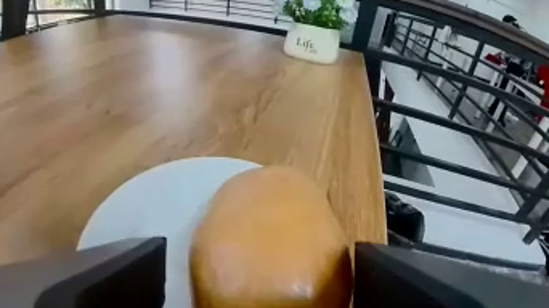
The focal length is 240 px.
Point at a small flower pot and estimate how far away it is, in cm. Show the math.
Location: (313, 44)
Endpoints: (286, 39), (337, 48)
Size in the image = sqrt((337 - 286)^2 + (48 - 39)^2) = 52 px
Actual size: about 11.2 cm
Depth = focal length * actual size / size in the image = 240 * 11.2 / 52 = 51.7 cm
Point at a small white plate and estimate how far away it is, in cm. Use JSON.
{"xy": [164, 201], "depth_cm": 15.3}
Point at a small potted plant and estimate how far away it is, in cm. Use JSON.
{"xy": [321, 10], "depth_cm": 44.2}
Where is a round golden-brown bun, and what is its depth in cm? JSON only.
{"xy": [272, 263], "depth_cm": 7.1}
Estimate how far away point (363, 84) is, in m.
0.43
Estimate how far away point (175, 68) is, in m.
0.39
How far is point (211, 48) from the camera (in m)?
0.51
